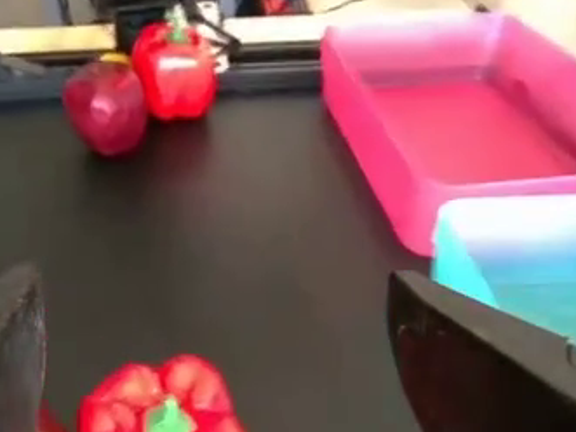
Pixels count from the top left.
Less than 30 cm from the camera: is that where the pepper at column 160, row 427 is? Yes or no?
yes

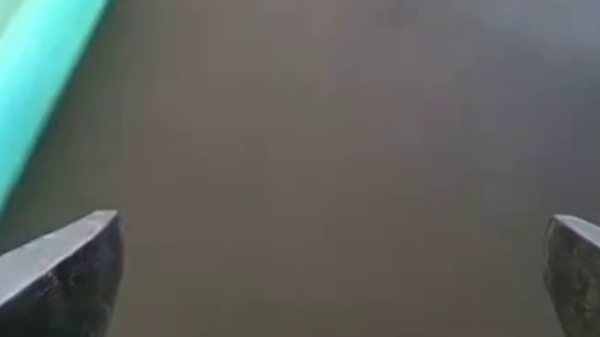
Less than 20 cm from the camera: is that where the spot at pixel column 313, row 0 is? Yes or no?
no

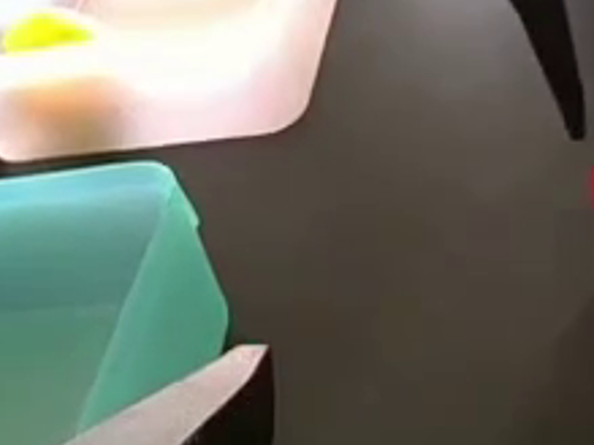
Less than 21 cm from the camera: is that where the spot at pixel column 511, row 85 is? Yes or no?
no

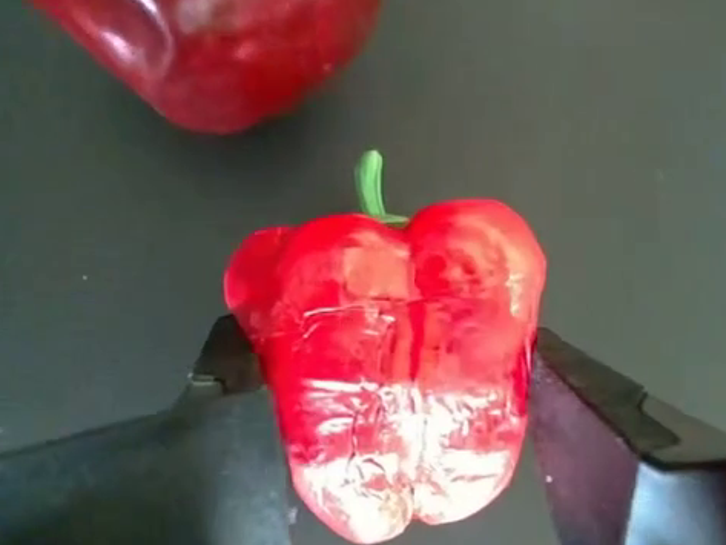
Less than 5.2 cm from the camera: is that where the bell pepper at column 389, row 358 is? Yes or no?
no

